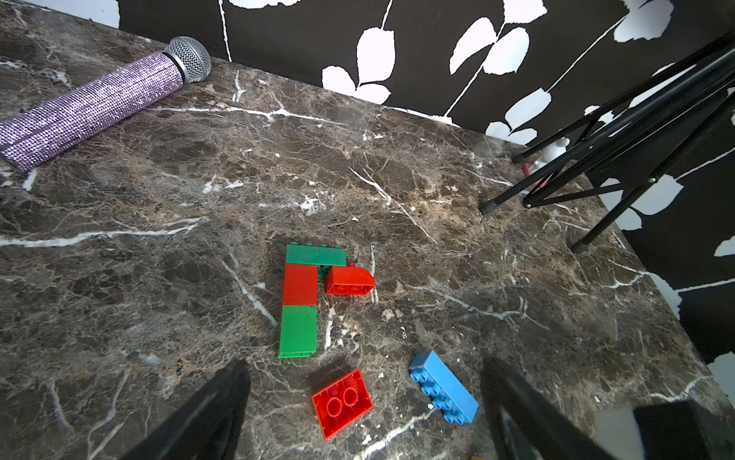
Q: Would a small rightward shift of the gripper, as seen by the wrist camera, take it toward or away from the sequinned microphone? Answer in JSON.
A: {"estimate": "away from"}
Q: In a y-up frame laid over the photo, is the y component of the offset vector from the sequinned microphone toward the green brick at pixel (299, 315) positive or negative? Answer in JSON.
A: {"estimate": "negative"}
